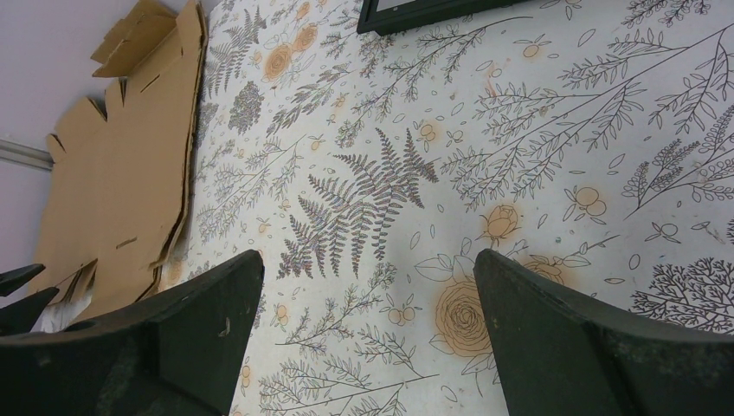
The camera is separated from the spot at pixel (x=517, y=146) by 22 centimetres.
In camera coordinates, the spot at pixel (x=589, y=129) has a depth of 20 centimetres.
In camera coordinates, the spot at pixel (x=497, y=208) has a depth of 21 centimetres.
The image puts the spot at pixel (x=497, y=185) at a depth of 22 centimetres.
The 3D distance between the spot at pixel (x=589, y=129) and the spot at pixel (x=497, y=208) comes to 6 centimetres.
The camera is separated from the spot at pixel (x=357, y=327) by 25 centimetres.
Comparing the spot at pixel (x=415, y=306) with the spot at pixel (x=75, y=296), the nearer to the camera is the spot at pixel (x=415, y=306).
